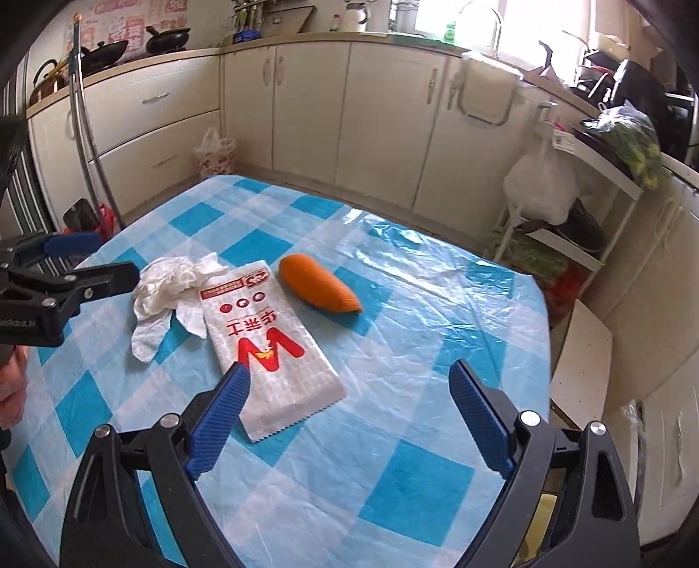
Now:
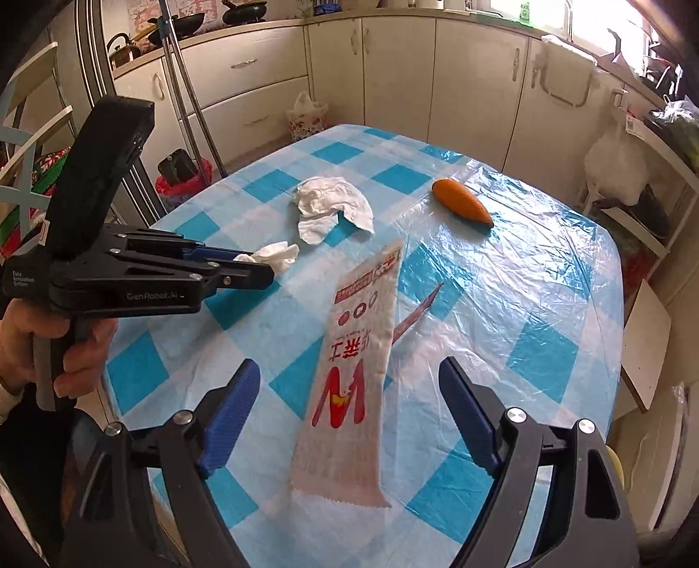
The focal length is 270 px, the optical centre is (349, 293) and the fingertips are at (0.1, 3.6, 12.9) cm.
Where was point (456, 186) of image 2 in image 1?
[308, 265]
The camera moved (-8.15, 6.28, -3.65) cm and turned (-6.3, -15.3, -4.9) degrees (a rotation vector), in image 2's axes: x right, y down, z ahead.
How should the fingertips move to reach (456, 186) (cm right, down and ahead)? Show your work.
Same point in image 1: (308, 265)
Lens distortion: too large to triangulate
Depth ≈ 24.9 cm
Right of the camera ≈ 11.2 cm
Down from the camera ≈ -11.1 cm
Offset = (right, down, depth) - fingertips = (11.2, -11.1, 24.9) - (0.1, 3.6, 12.9) = (11.1, -14.7, 12.0) cm
Between the fingers? no
